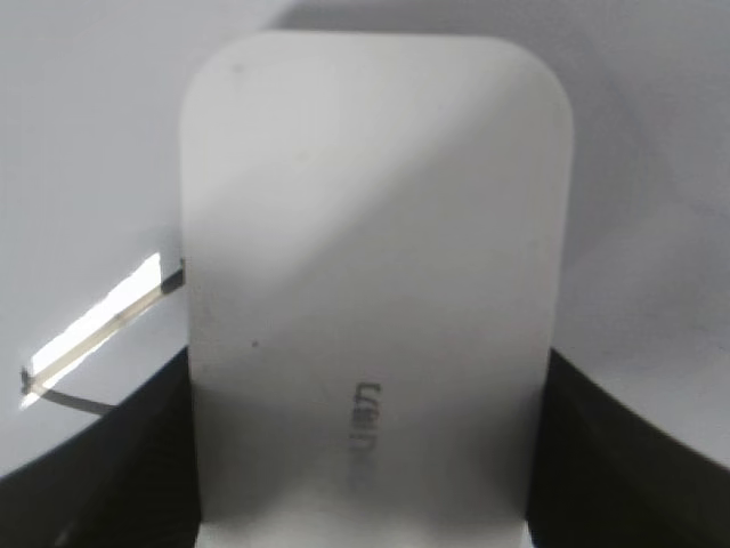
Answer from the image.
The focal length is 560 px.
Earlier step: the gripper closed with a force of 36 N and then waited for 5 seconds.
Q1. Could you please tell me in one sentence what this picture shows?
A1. It shows a close-up of a pale, rounded rectangular object with faint dark markings, in front of a light grey surface.

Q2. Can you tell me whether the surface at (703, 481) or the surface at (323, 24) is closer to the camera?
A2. The surface at (703, 481).

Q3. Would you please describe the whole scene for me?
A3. A smooth, whitish object with rounded corners fills the middle of the view, with some small dark marks on its lower part. Behind it is a light grey surface with soft shadows, and a bright strip with a brownish band lies to the left. Dark, blurry shapes can be seen in the two lower corners.

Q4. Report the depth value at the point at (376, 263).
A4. 8.7 cm.

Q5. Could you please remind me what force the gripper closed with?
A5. It was 36 N.

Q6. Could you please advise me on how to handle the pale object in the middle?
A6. Hold it gently but firmly by its two long sides.

